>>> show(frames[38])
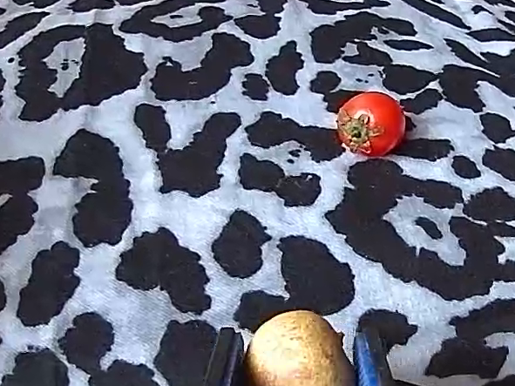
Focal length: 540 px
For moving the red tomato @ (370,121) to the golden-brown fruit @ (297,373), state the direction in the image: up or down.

down

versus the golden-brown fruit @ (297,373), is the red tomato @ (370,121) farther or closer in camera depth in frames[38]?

farther

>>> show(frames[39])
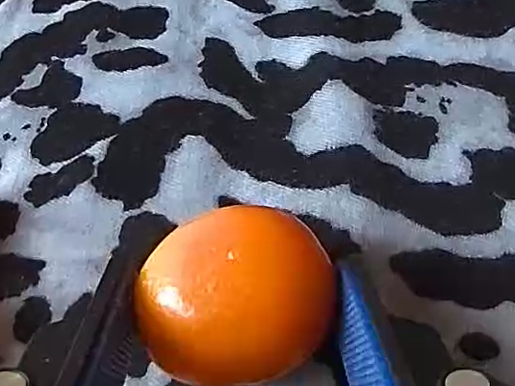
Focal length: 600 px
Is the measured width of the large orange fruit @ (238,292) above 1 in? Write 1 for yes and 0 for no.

1

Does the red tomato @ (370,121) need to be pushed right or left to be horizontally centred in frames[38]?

left

